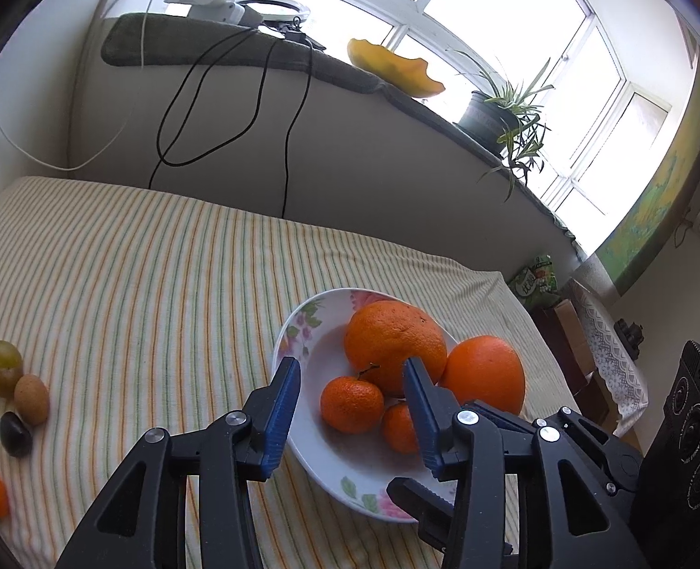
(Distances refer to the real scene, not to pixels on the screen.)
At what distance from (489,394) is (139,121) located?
1.608 ft

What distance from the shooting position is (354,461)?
141 millimetres

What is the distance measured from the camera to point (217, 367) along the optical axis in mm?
158

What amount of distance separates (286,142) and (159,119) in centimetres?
19.3

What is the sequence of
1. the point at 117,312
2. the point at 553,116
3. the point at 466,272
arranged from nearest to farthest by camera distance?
the point at 117,312 < the point at 466,272 < the point at 553,116

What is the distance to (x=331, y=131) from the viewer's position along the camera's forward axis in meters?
0.38

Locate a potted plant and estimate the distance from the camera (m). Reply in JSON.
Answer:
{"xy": [500, 113], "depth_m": 0.419}

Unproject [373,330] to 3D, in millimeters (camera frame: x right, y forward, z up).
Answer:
(14, 169, -28)

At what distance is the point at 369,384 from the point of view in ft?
0.52

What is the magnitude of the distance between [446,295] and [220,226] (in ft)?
0.93

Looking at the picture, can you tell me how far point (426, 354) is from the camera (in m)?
0.17

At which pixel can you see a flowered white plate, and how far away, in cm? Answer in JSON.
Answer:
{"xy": [306, 349], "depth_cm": 17.6}

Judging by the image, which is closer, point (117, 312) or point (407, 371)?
point (407, 371)

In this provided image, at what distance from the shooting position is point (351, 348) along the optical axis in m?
0.18

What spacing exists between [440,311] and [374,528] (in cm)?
25.5

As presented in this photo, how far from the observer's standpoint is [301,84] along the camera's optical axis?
311 mm

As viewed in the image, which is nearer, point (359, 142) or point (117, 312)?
point (117, 312)

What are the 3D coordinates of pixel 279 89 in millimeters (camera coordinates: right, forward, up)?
(-94, 306, 262)

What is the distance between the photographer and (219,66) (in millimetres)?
256
